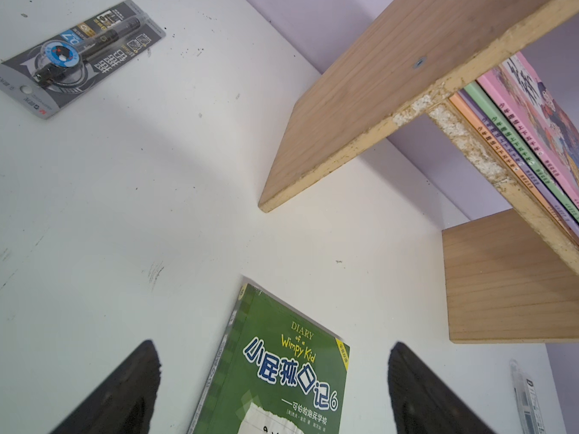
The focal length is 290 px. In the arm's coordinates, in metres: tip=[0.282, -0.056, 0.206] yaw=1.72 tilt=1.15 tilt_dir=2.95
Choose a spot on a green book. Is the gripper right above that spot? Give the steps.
Green book: pixel (475, 91)
Where the gripper would land: (129, 371)
Offset right in the image ~ 0.112 m
Offset up in the image ~ 0.140 m
Image right, in the arm's axes = (cos(yaw), sin(yaw)) = (cos(1.72), sin(1.72)) = (-0.149, 0.989)
Image up, in the arm's axes = (-sin(yaw), cos(yaw)) = (-0.989, -0.149)
Move = offset right * image right + offset up * image up = 0.112 * (-0.149, 0.989) + 0.140 * (-0.989, -0.149) = (-0.155, 0.090) m
Target = tip + move = (0.282, -0.056) + (-0.155, 0.090) = (0.127, 0.034) m
Distance to move = sqrt((-0.155)**2 + 0.090**2) = 0.179 m
Lined up (within 0.02 m)? 0.179 >= 0.02, so no
